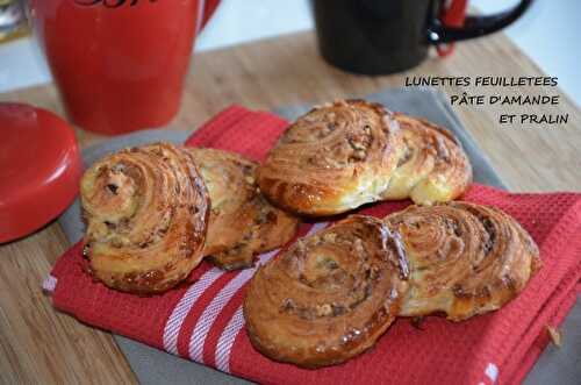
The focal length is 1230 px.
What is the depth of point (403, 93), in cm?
70.5
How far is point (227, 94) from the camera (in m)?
0.75
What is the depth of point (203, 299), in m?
0.56
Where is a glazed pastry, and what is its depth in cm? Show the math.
Position in the image: (328, 294)
Edges: (253, 346), (400, 243)
Size in pixels = √((400 − 253)² + (346 − 243)²) = 179 px
Actual size ≈ 7.5 cm
Depth = focal length × actual size ÷ size in pixels = 1230 × 7.5 ÷ 179 = 51.5 cm
